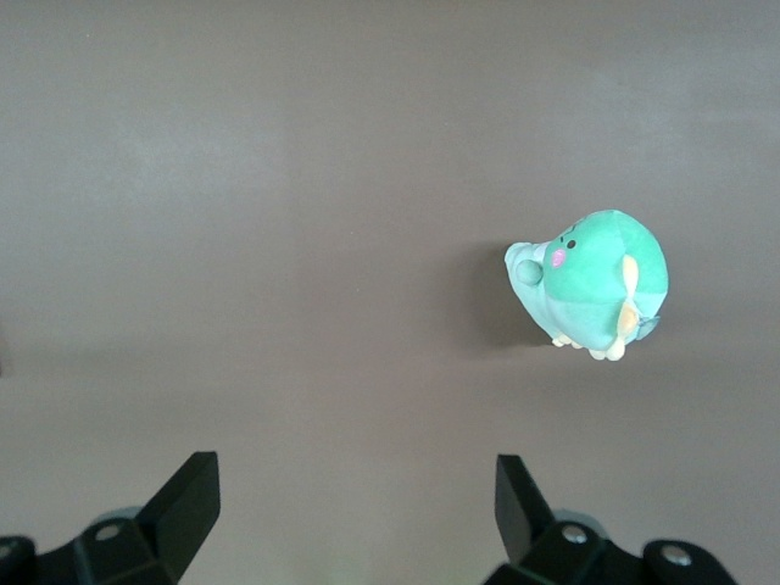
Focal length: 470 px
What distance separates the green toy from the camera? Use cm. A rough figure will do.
The green toy lies at roughly 40 cm from the camera.
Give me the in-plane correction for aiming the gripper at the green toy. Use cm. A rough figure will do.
To line the gripper up with the green toy, it should move 18 cm to the right and 4 cm up.
